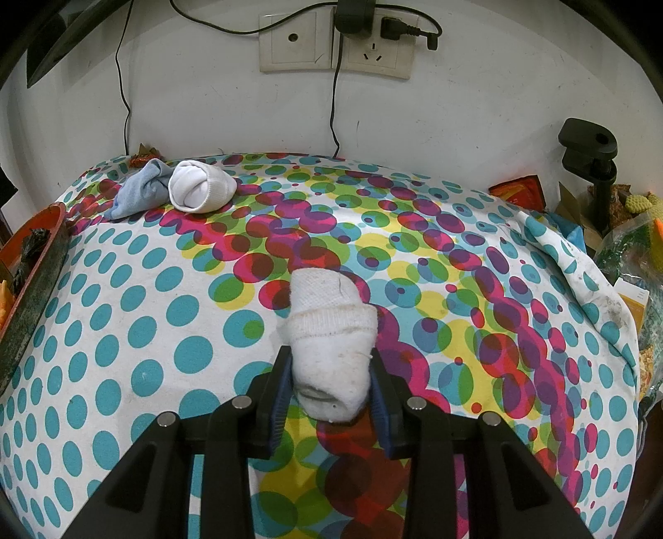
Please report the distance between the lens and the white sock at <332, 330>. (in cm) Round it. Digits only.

11

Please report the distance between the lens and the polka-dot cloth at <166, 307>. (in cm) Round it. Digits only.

15

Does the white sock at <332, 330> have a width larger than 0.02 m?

Yes

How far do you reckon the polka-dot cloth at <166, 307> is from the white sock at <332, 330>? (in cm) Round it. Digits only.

12

